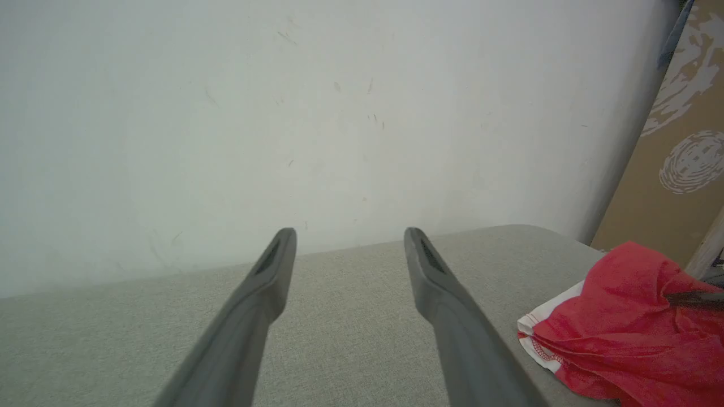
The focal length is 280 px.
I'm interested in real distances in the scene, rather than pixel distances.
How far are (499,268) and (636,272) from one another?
6.90 inches

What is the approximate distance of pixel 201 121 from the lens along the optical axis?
40.5 centimetres

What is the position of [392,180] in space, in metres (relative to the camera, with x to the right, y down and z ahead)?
(0.066, -0.031, 0.573)

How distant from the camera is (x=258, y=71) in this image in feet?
1.352

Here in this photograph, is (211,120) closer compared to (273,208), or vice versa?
(211,120)

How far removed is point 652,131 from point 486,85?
2.055 ft

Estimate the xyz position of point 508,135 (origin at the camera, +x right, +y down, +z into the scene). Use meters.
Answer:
(0.350, -0.142, 0.653)

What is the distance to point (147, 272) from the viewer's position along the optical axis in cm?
44.8

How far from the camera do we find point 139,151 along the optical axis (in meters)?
0.388

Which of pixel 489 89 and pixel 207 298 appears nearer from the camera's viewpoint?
pixel 207 298

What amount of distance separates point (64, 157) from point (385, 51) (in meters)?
0.496

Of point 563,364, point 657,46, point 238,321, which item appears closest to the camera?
point 238,321

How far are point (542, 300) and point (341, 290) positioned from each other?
10.13 inches

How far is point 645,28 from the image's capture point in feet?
2.359

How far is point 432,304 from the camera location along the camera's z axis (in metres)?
0.077

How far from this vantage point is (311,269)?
39.2cm

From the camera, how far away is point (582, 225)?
94.2 cm
